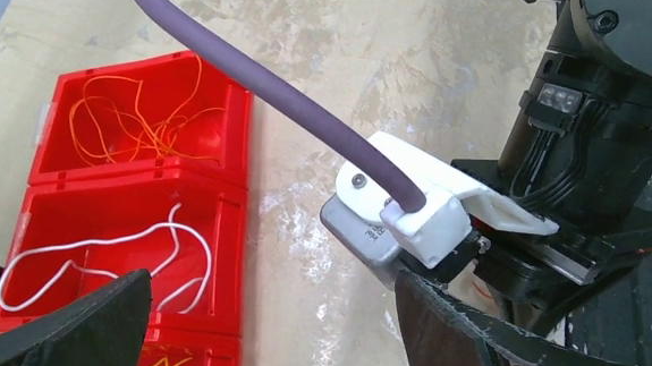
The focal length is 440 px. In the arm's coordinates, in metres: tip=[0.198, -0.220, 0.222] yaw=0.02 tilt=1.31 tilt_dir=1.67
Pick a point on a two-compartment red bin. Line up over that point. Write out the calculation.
Two-compartment red bin: pixel (138, 176)
Going straight down, the gripper lands at: (353, 362)
Error right in the image ≈ -0.147 m
Error up in the image ≈ 0.132 m
Image right, in the arm's axes = (cos(yaw), sin(yaw)) = (cos(0.02), sin(0.02)) = (1.000, 0.020)
Image up, in the arm's axes = (-sin(yaw), cos(yaw)) = (-0.020, 1.000)
Move = error right · image right + error up · image up = -0.147 · (1.000, 0.020) + 0.132 · (-0.020, 1.000) = (-0.150, 0.129) m
New position = tip + move = (0.198, -0.220) + (-0.150, 0.129) = (0.048, -0.091) m
Length of the move = √((-0.150)² + 0.129²) = 0.198 m
Already lined up (within 0.02 m)? 0.198 ≥ 0.02, so no
